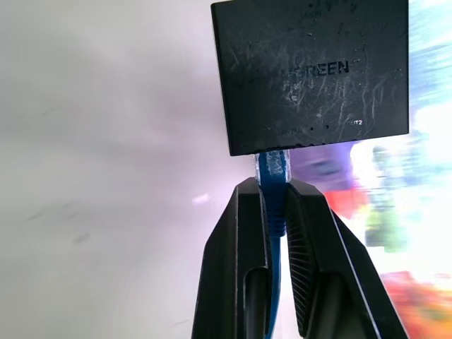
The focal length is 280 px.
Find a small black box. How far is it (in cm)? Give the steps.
Location: (314, 70)
Edge pixels: (221, 79), (408, 56)
Span in the image = √((408 − 221)² + (79 − 56)²) = 188 px
Real span ≈ 4.9 cm
Distance = focal length × real span / span in the image = 280 × 4.9 / 188 = 7.3 cm
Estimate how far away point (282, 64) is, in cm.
7.2
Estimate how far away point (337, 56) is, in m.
0.071
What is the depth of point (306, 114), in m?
0.073
